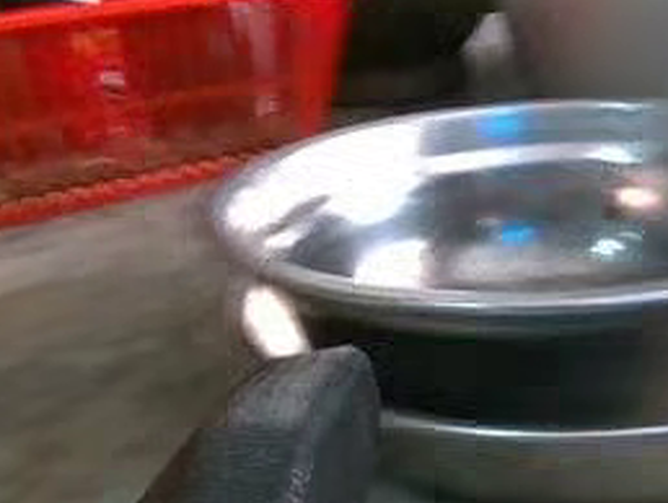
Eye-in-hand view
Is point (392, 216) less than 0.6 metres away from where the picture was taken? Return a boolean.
True
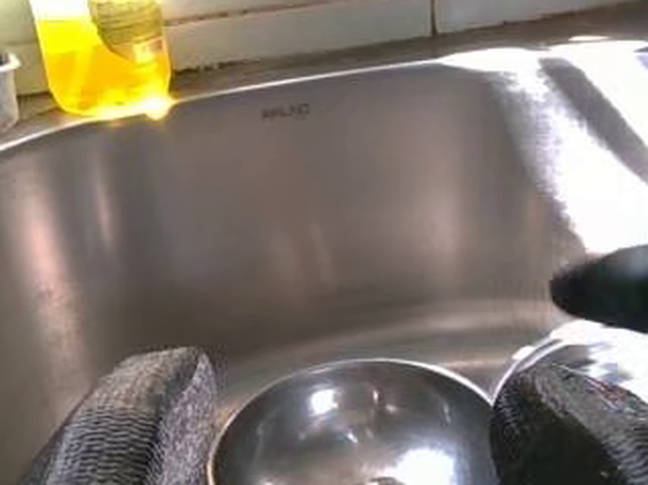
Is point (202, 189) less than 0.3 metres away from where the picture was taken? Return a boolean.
False
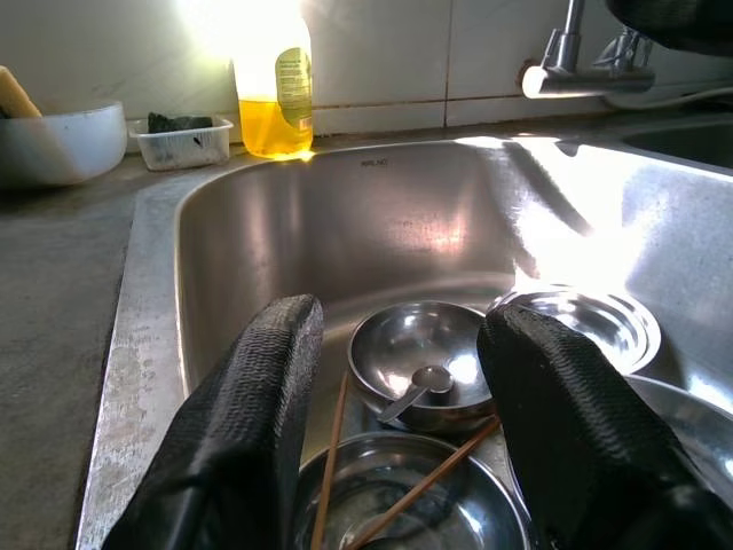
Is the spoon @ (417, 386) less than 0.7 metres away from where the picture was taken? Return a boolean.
True
